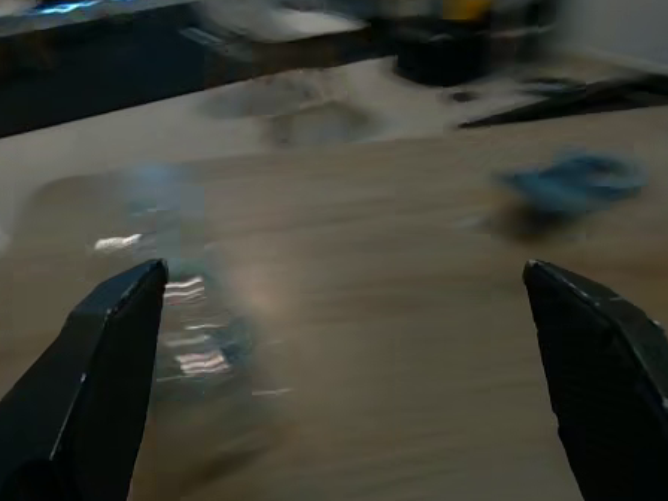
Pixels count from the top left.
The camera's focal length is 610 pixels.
The camera depth at point 613,169 is 48.0 centimeters.
From where the picture was taken, point 118,357 is about 8.5 centimeters away.
The range from the camera to point 558,412 is 9.9 centimeters.
Point 282,442 has a depth from the camera of 29.2 centimeters.
